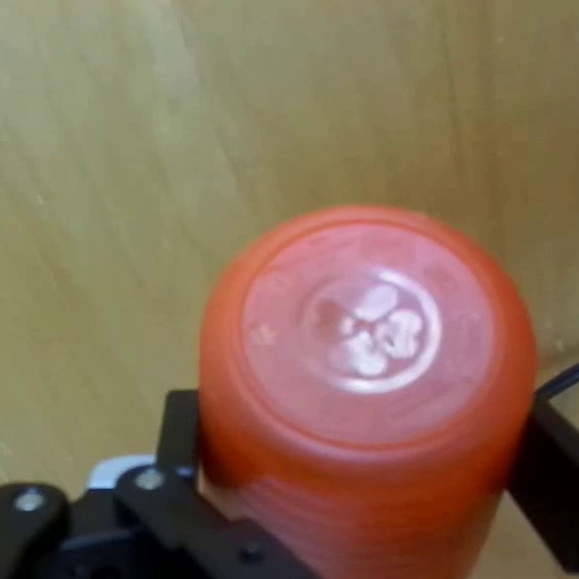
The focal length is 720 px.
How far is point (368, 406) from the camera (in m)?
0.135
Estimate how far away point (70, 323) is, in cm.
25.4
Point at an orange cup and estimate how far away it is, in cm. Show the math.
Position in the image: (368, 349)
Opposite edges: (199, 395), (531, 395)
Size in the image = 531 - 199 = 332 px
Actual size: about 6.5 cm
Depth = focal length * actual size / size in the image = 720 * 6.5 / 332 = 14.1 cm
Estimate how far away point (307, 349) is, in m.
0.141
